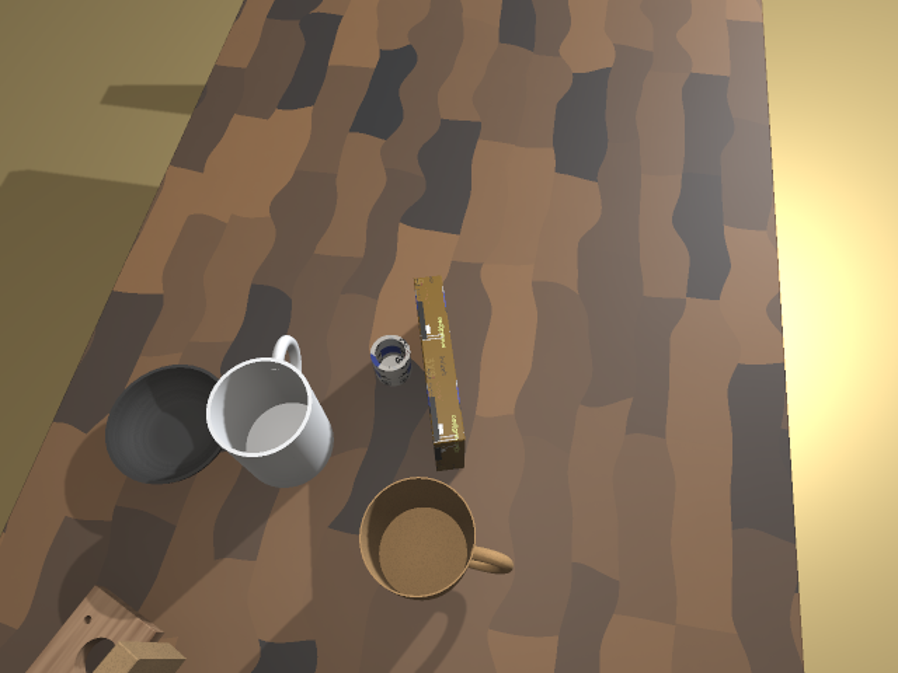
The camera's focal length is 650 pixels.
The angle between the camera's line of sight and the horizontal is 64°.
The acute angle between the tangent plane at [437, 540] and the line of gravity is 90°.
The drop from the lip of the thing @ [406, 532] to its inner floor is 8.4 cm.
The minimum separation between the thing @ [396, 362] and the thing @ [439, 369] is 1.0 cm.
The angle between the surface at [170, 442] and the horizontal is 0°.
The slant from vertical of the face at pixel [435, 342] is 90°.
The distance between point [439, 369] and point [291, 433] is 15.8 cm.
